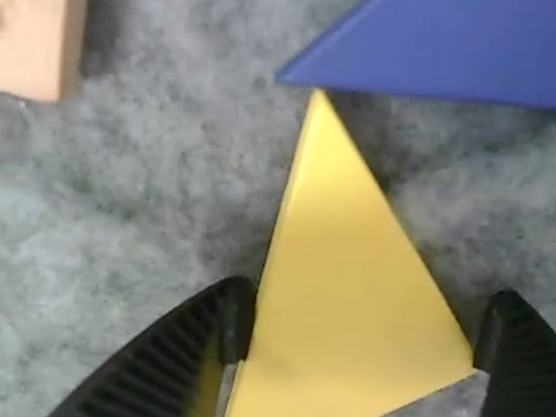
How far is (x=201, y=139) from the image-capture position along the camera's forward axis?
100mm

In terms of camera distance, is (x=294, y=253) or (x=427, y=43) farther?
(x=294, y=253)

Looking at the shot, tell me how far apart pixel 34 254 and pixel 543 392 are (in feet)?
0.317

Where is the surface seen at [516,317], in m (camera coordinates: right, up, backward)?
(0.045, -0.021, -0.105)

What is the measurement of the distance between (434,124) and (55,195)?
0.236 ft

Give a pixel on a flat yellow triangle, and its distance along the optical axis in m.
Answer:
(338,279), 0.107 m

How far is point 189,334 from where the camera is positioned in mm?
101

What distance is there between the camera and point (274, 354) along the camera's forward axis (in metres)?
0.116

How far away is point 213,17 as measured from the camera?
3.55 inches

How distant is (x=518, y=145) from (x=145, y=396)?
76mm

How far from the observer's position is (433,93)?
0.085 m

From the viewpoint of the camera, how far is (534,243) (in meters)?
0.107

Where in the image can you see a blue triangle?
(493,23)

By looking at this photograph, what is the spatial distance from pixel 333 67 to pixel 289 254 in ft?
0.122

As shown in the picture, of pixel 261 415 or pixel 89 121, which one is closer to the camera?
pixel 89 121

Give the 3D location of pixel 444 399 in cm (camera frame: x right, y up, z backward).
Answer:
(3.8, -4.3, -12.7)

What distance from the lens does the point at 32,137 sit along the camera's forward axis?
10.1 centimetres

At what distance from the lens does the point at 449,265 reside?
11.0 cm
